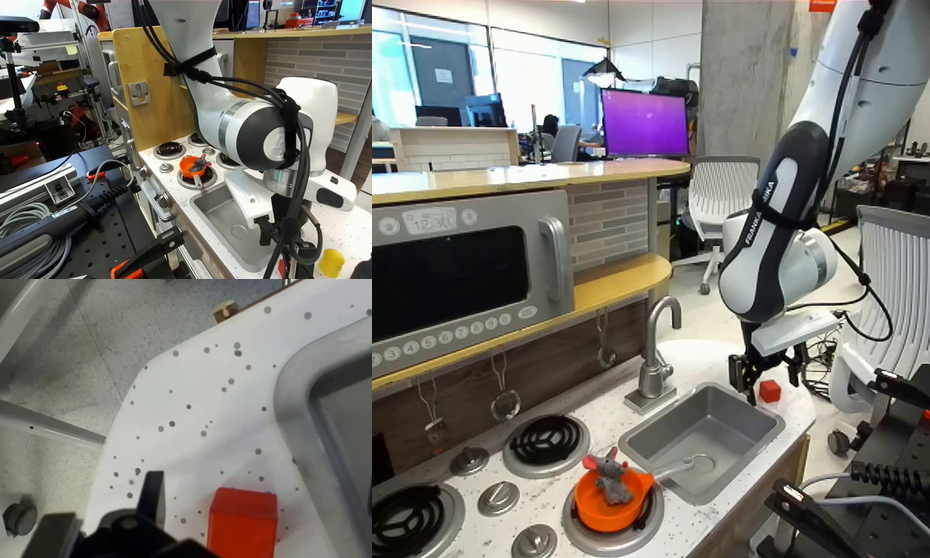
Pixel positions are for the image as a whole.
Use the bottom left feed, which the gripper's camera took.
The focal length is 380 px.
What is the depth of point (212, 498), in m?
0.187
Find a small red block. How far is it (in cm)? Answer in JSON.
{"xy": [241, 535], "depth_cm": 15.5}
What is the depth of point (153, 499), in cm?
13.0
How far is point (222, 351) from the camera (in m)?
0.170
